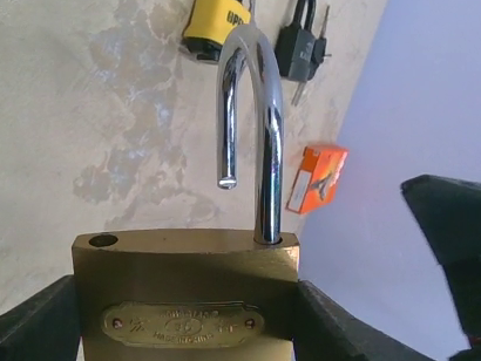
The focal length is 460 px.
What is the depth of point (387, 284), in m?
0.804
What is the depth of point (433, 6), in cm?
76.7
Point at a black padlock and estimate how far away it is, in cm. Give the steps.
Position in the image: (293, 49)
Edges: (279, 31), (313, 36)
Span in pixels = √((313 - 279)² + (36 - 31)²) = 34 px
Actual span ≈ 3.5 cm
Distance = focal length × actual span / span in pixels = 460 × 3.5 / 34 = 47.4 cm
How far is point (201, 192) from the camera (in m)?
0.428
